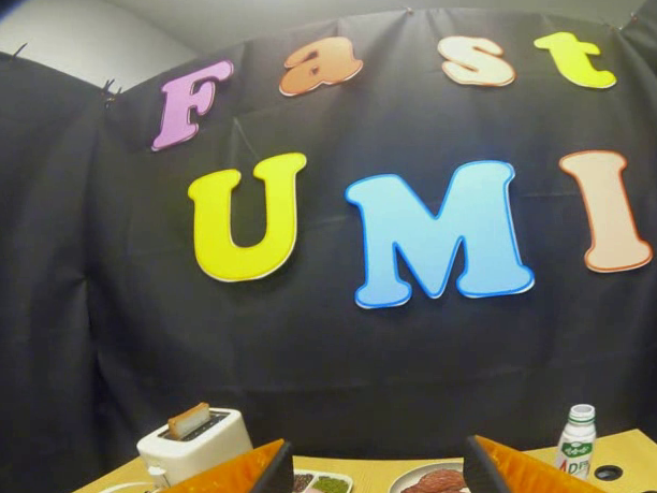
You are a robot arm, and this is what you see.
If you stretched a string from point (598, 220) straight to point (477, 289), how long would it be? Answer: I'd say 0.315 metres.
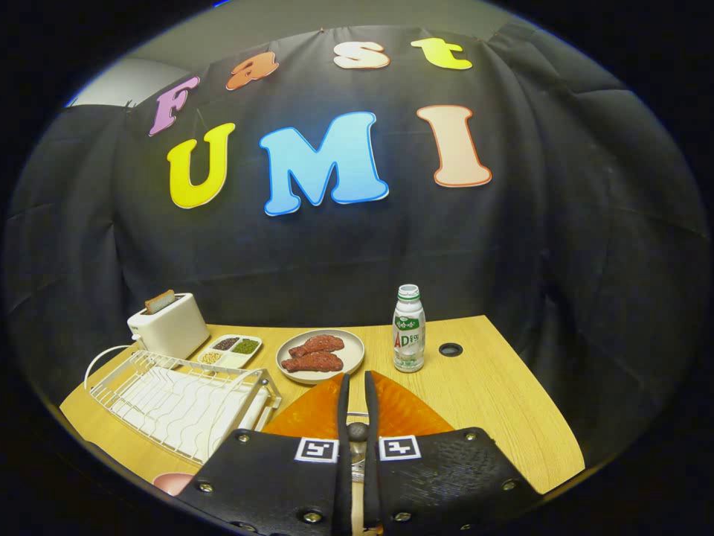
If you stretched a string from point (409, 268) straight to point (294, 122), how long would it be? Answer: I'd say 0.591 metres.
